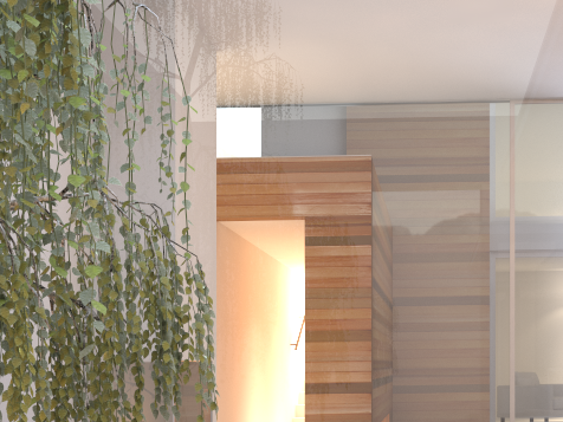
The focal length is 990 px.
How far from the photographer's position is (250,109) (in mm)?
4416

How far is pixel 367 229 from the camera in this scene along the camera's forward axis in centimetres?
426

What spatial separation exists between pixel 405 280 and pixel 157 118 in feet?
4.16

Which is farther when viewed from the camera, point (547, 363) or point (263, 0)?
point (263, 0)

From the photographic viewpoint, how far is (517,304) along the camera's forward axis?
13.5 ft

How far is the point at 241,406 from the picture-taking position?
166 inches

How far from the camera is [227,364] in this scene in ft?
14.0

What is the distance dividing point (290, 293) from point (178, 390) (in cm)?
195

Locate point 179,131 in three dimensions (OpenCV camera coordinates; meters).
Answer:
(-0.43, -0.32, 4.45)

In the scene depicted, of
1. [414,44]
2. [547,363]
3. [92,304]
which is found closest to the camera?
[92,304]

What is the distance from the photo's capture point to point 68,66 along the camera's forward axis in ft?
6.20

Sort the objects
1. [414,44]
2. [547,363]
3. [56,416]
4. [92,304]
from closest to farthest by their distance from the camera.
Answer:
[92,304] → [56,416] → [547,363] → [414,44]

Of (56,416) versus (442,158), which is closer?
(56,416)

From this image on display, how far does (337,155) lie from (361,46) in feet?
1.55

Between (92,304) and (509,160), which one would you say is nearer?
(92,304)

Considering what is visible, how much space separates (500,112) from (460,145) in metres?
0.22

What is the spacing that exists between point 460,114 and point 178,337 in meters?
2.28

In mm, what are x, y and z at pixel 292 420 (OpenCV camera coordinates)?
(53, 883, 4180)

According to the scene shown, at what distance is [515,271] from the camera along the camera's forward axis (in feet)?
13.6

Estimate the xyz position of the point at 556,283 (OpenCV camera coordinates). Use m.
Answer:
(1.16, 0.29, 4.10)

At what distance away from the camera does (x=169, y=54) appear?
4503 millimetres

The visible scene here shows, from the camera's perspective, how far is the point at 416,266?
165 inches

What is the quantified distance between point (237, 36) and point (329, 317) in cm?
127
